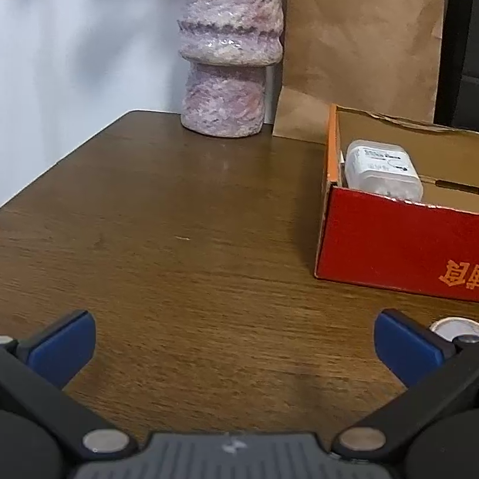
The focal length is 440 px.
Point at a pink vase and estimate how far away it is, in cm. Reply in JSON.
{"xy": [233, 16], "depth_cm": 45.9}
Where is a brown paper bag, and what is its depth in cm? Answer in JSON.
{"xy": [363, 10], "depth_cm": 49.0}
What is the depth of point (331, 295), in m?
0.280
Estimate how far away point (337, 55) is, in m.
0.518
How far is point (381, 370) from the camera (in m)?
0.222
